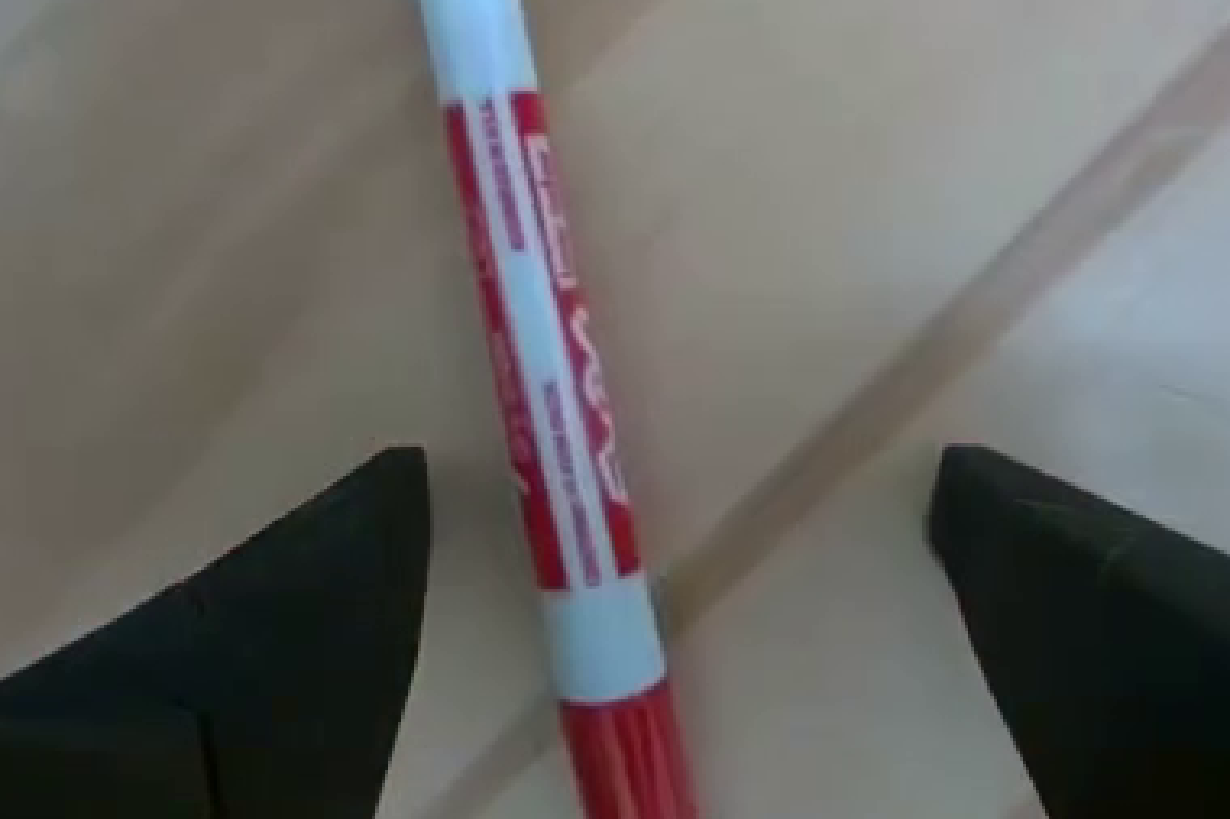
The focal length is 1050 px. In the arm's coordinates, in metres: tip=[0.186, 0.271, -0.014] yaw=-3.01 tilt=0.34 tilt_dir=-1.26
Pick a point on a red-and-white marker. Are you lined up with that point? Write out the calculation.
Red-and-white marker: pixel (532, 360)
Spot straight below the gripper: (687, 475)
Offset right in the picture: about -0.015 m
Offset up in the picture: about 0.013 m
Picture right, in the arm's axes = (cos(yaw), sin(yaw)) = (cos(-3.01), sin(-3.01)) = (-0.991, -0.131)
Picture up, in the arm's axes = (-sin(yaw), cos(yaw)) = (0.131, -0.991)
Move = offset right * picture right + offset up * picture up = -0.015 * (-0.991, -0.131) + 0.013 * (0.131, -0.991) = (0.017, -0.011) m
Target = tip + move = (0.186, 0.271) + (0.017, -0.011) = (0.203, 0.260) m
Distance to move = sqrt(0.017^2 + (-0.011)^2) = 0.02025 m
Lined up (within 0.02 m)? 0.02025 >= 0.02, so no
